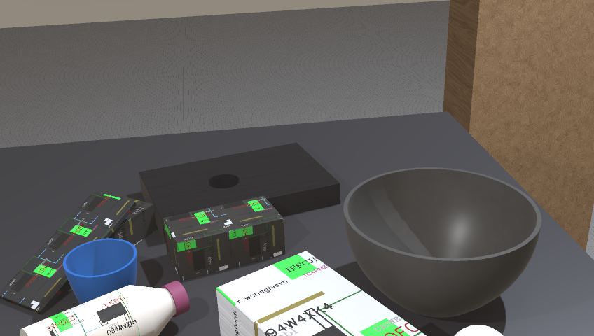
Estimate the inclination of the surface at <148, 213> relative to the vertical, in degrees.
0
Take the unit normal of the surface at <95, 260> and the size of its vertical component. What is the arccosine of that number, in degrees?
80
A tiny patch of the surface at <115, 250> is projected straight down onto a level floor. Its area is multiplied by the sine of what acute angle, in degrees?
8
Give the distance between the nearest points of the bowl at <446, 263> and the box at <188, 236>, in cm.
8.0
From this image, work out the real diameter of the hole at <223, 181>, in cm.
3.9
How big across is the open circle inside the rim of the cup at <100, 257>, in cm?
6.3
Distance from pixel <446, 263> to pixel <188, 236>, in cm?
26.5
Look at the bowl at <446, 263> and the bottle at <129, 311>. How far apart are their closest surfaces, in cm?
15.2
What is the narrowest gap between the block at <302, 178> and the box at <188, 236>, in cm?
2.1
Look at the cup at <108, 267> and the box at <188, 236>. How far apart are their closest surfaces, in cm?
3.9
